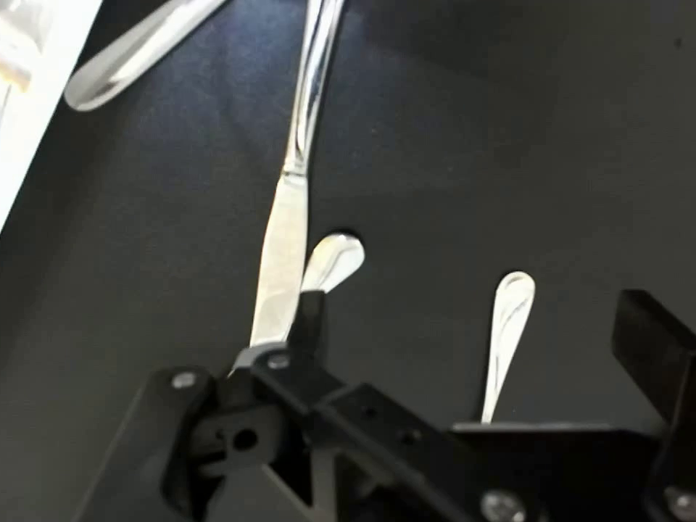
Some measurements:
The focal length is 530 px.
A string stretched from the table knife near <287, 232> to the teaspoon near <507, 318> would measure 11.0 cm.
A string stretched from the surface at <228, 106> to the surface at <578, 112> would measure 13.6 cm.
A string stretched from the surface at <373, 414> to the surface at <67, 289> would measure 20.9 cm.
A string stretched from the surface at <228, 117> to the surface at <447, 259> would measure 10.9 cm.
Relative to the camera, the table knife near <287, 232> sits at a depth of 23.1 cm.
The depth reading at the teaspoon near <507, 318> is 24.7 cm.
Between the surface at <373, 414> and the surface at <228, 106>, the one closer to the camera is the surface at <373, 414>.
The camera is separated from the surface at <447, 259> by 23.5 cm.
